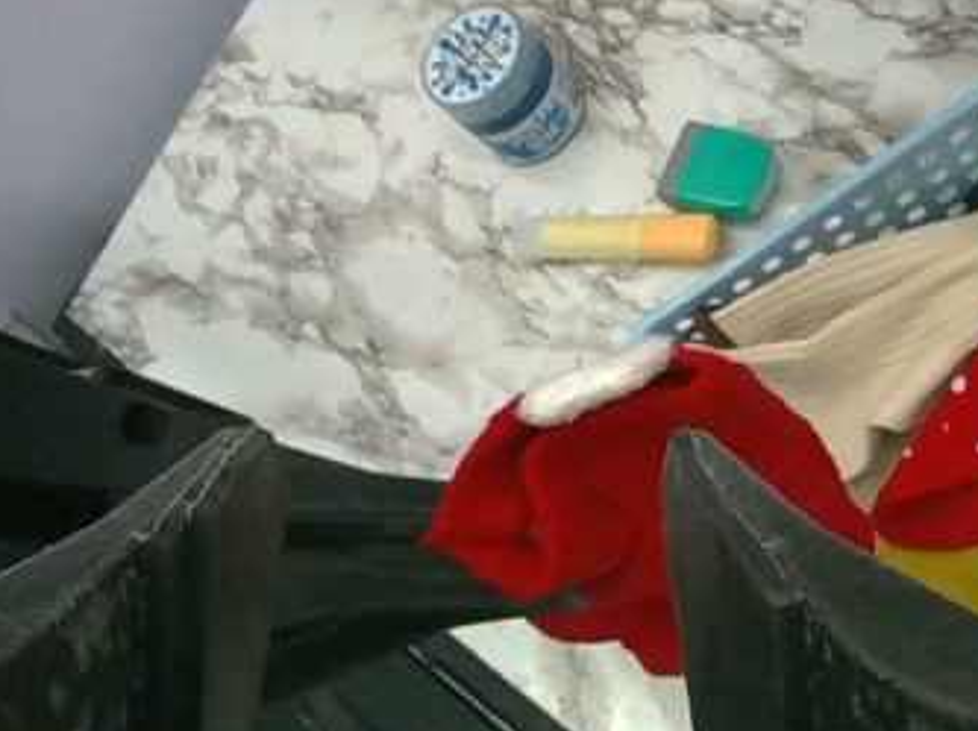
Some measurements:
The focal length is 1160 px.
- Would cropping away the right half of this picture keep the part of the basket at pixel (944, 165) in view?
- No
- Which side, left or right, should the arm veer to deliberately nudge the teal block at pixel (718, 168)?
- Right
- Sorting objects by depth in ascending order, with depth measured from the camera, which comes last, the teal block at pixel (718, 168) or the held red sock at pixel (635, 488)?
- The teal block
- Cutting away the image from the top down, is the yellow stick at pixel (635, 236) gone before the held red sock at pixel (635, 488)?
- Yes
- If the camera faces along -z, as in OpenGL, which would have the larger z coordinate, the held red sock at pixel (635, 488) or the teal block at pixel (718, 168)?
- The held red sock
